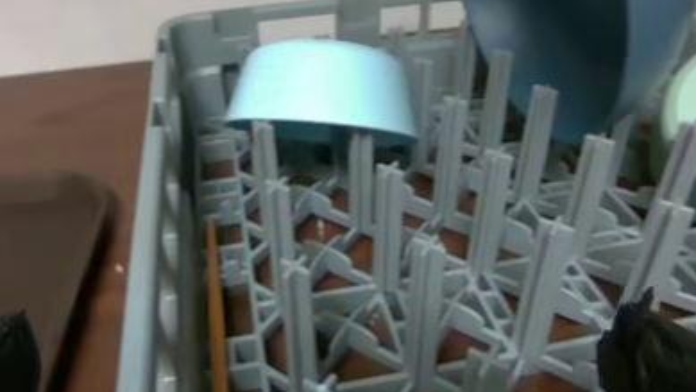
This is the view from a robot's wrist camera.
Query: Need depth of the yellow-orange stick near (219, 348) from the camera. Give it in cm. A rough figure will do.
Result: 27 cm
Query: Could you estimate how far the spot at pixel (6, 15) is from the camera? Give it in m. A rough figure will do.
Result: 0.52 m
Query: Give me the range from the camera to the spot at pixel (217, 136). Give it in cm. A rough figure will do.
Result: 43 cm
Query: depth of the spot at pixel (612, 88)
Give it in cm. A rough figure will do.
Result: 32 cm
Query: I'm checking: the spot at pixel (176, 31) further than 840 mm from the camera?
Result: No
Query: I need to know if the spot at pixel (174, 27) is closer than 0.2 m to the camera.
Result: No
